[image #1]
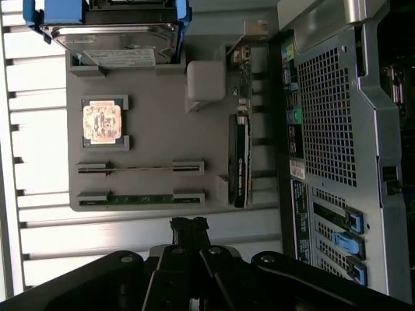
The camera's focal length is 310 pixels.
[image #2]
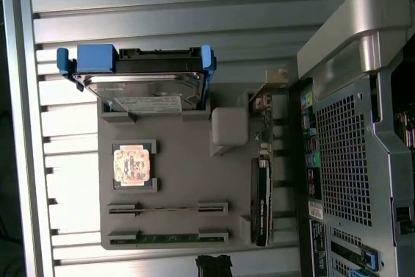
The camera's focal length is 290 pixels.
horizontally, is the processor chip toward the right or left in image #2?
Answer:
left
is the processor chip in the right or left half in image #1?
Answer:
left
